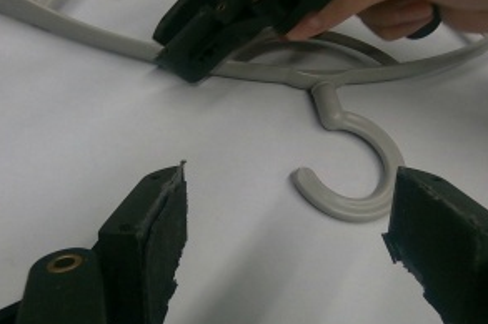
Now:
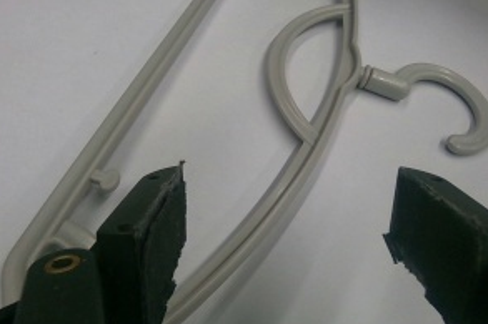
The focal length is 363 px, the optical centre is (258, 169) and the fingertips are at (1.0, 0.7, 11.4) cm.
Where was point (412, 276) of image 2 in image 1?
[410, 276]
